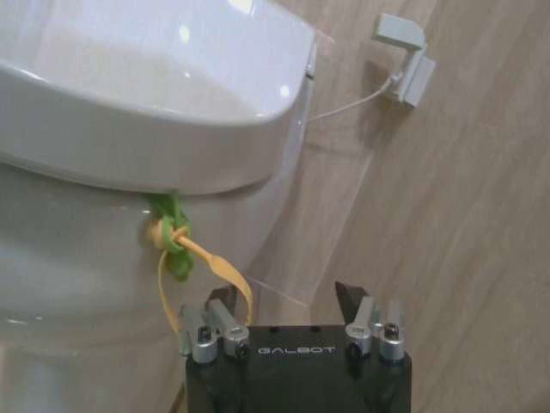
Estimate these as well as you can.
### Range to the spot at pixel (415, 205)?
[a] 63.2 cm
[b] 100.6 cm
[c] 160.2 cm
[d] 255.0 cm
a

### Can you tell how far the spot at pixel (520, 362) is from the camera?
[a] 59.1 cm
[b] 32.5 cm
b

### Is the spot at pixel (438, 320) more than 30 cm from where the picture was taken?
[a] Yes
[b] No
a

### Identify the one closer to the camera: the spot at pixel (438, 50) or the spot at pixel (483, 120).
[a] the spot at pixel (438, 50)
[b] the spot at pixel (483, 120)
b

### does the spot at pixel (278, 33) sit further than 91 cm away from the lens
[a] Yes
[b] No
b

### Say the depth of the spot at pixel (462, 271).
[a] 66.6 cm
[b] 44.6 cm
b

